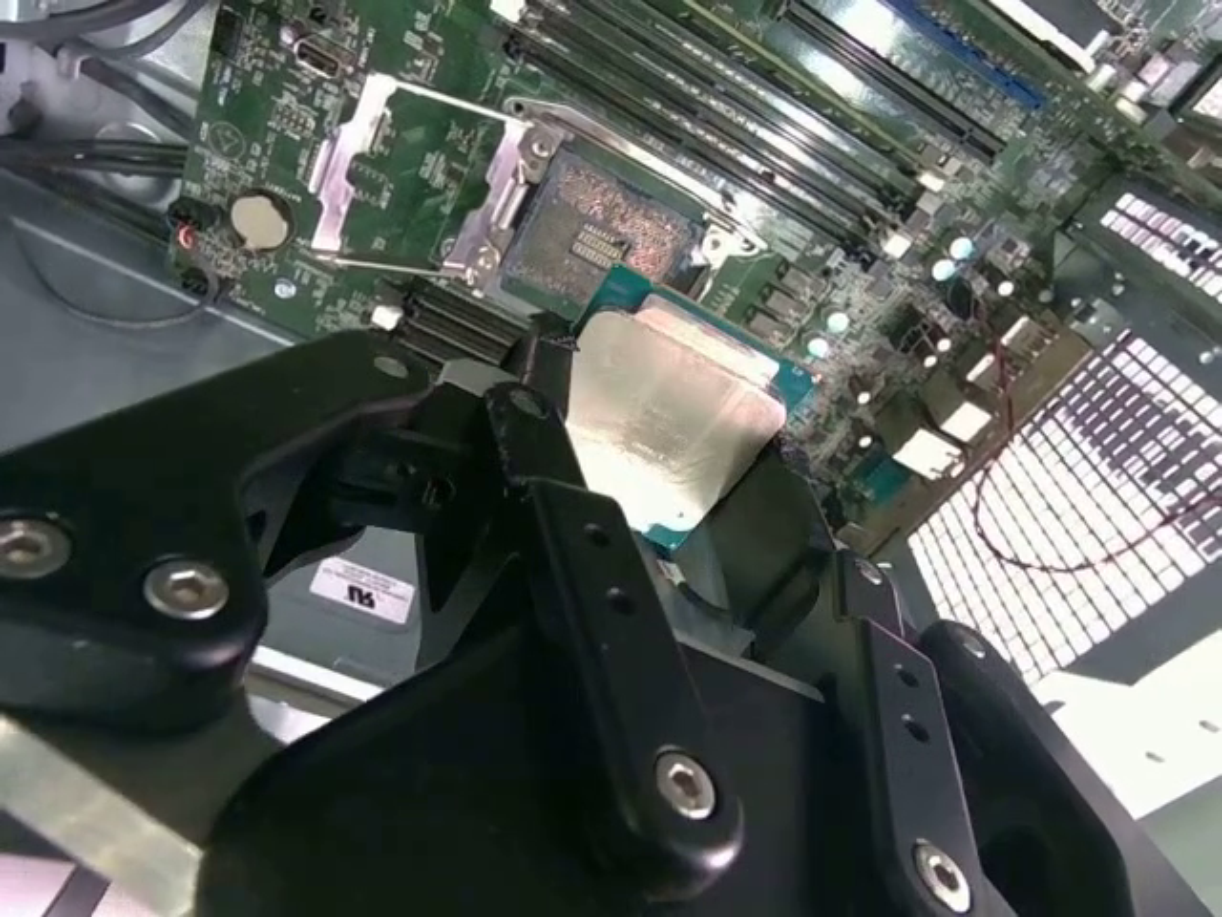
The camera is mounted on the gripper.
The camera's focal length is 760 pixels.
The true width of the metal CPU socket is 5.7 centimetres.
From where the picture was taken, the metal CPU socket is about 26.9 centimetres away.
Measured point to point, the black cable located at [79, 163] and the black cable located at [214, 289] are 6.3 centimetres apart.
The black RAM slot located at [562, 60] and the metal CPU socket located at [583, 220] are 5.2 centimetres apart.
